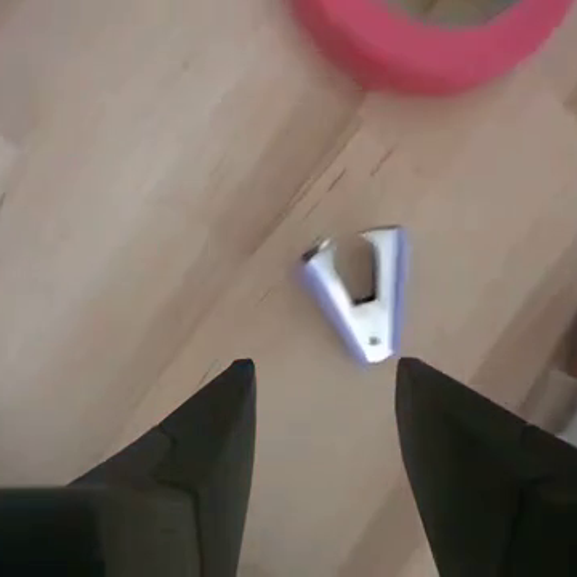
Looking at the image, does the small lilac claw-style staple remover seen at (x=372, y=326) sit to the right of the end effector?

yes

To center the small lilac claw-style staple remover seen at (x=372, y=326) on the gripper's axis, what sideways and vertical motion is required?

right by 26 millimeters and down by 31 millimeters

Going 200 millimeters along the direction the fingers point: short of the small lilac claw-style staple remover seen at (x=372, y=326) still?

no

